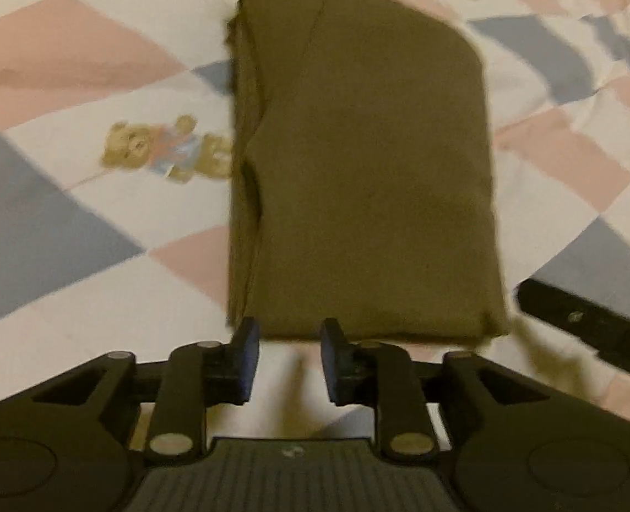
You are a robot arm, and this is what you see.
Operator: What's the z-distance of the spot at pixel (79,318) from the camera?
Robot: I'd say 18.6 centimeters.
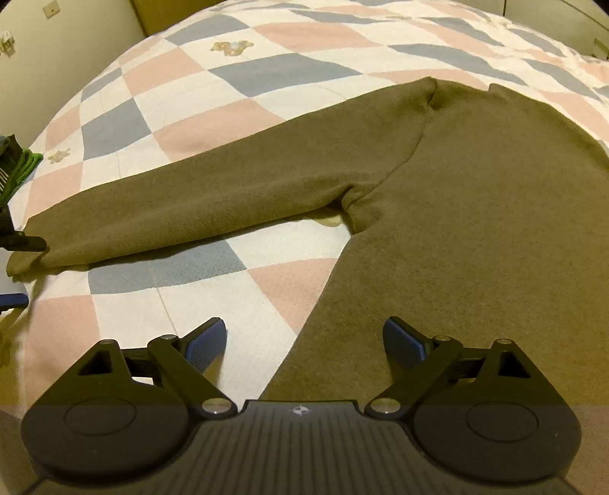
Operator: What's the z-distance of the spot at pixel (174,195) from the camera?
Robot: I'd say 20.9 centimeters.
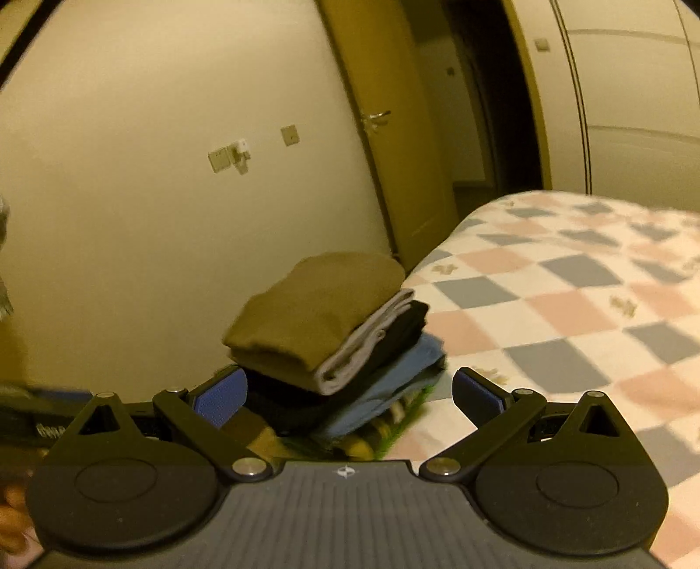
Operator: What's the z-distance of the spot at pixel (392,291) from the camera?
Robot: I'd say 44.1 centimeters.
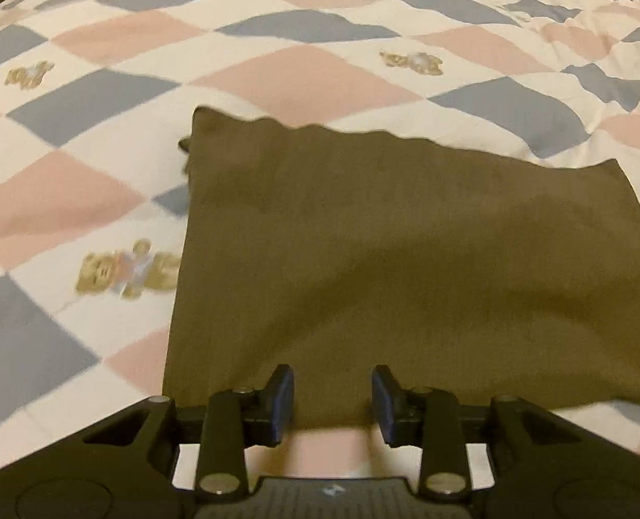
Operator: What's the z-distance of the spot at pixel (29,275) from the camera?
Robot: I'd say 22.4 centimeters.
